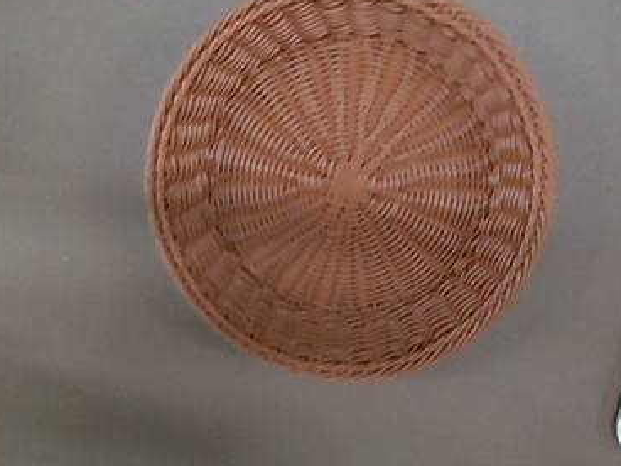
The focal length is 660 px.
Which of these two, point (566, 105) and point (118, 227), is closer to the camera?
point (566, 105)

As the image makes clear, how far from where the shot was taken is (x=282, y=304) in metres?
0.53

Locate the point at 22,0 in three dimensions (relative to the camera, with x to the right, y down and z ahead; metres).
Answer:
(-0.216, -0.174, 0.514)

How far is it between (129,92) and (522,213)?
0.31 metres

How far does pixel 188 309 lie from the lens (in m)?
0.56

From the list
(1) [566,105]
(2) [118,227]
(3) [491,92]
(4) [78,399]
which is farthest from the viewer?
(4) [78,399]

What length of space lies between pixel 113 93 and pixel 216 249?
144 mm

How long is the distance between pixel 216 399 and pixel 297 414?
7.3 cm

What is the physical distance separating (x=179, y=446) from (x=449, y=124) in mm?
368

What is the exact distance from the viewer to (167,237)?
48.9cm

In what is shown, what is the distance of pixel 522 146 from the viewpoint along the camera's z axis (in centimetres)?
46.4

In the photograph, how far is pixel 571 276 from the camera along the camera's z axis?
1.746 feet

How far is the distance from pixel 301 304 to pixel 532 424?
235 mm

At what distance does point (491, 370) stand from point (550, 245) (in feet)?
0.39

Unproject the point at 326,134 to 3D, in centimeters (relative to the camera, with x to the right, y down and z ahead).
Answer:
(1.3, -7.4, 50.6)

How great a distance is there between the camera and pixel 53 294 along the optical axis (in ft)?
1.85

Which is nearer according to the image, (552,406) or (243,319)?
(243,319)

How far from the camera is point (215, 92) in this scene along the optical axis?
0.49 meters

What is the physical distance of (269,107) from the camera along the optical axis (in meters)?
0.51

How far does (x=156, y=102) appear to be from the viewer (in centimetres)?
52.3

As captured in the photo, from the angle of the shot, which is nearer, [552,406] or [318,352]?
[318,352]

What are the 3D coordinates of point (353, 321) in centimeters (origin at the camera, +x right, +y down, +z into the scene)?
(3.6, 7.3, 53.3)

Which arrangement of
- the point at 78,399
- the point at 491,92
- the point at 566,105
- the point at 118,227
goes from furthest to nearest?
the point at 78,399
the point at 118,227
the point at 566,105
the point at 491,92
